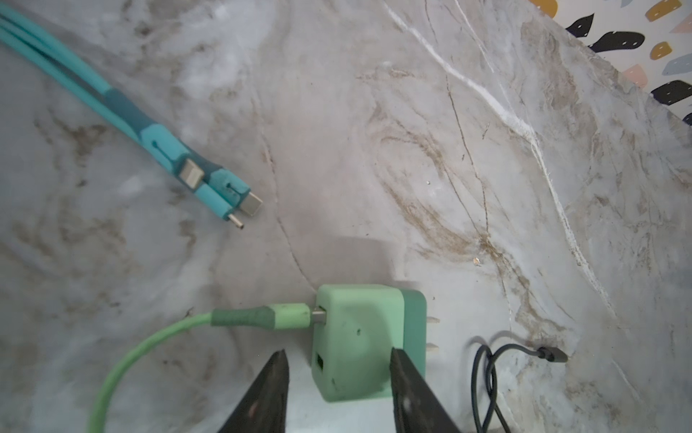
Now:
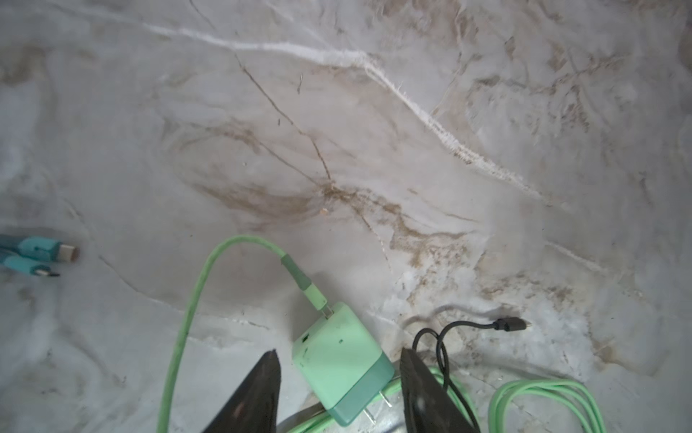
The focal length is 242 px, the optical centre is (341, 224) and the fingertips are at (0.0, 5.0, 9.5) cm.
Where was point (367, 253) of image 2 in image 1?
[498, 317]
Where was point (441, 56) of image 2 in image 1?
[579, 162]
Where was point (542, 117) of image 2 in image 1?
[627, 248]
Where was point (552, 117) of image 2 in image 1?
[632, 252]
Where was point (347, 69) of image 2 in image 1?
[519, 137]
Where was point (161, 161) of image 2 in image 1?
[362, 144]
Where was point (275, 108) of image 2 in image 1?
[463, 142]
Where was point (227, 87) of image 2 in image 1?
[433, 102]
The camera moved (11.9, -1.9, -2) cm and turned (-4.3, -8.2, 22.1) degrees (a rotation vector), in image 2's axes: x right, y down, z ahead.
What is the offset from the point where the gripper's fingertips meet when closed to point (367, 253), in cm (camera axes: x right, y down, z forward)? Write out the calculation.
In image 1: (498, 317)
Lens distortion: small
Corrected for the turn = (498, 317) rotated by (4.3, 8.2, -22.1) degrees = (572, 228)
Parallax in x = 572 - 367 = 205 px
Pixels from centre = 572 - 341 = 231 px
Depth = (focal length * move right - pixels from centre * move ahead) / parallax = (242 * 11.9 - 231 * (-2)) / 205 = (2879.8 - (-462)) / 205 = 3341.8 / 205 = 16.3 cm
Right of the camera ≈ 1.7 cm
Down from the camera ≈ 1.8 cm
Offset = (right, down, depth) - fingertips = (1.7, 1.8, 16.3) - (0.0, 5.0, 9.5) = (1.7, -3.2, 6.8) cm
Is that point where the fingertips would close? no
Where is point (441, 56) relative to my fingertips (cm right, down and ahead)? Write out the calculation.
In image 1: (579, 162)
Lens distortion: small
Corrected for the turn = (579, 162) rotated by (4.3, 8.2, -22.1) degrees = (614, 19)
Parallax in x = 614 - 441 = 173 px
Pixels from centre = 614 - 341 = 273 px
Depth = (focal length * move right - pixels from centre * move ahead) / parallax = (242 * 11.9 - 273 * (-2)) / 173 = (2879.8 - (-546)) / 173 = 3425.8 / 173 = 19.8 cm
Right of the camera ≈ 8.2 cm
Down from the camera ≈ -12.9 cm
Offset = (right, down, depth) - fingertips = (8.2, -12.9, 19.8) - (0.0, 5.0, 9.5) = (8.2, -17.9, 10.3) cm
Is that point where the fingertips would close? no
